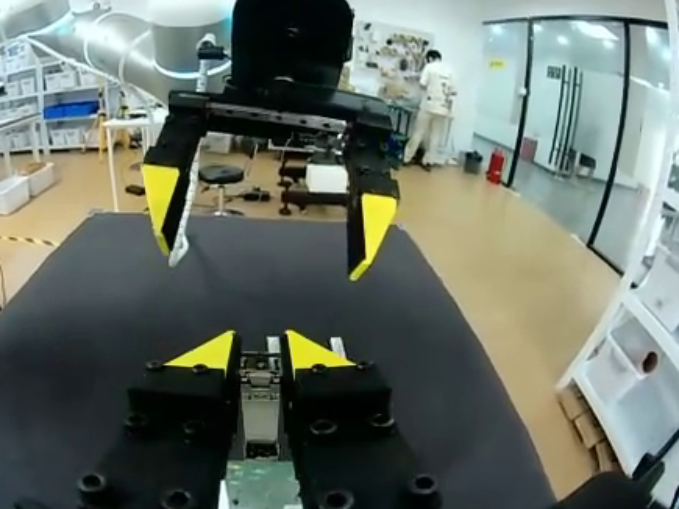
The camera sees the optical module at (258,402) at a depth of 0.104m.
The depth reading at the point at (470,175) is 4.058m.
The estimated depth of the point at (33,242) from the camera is 1.455m.
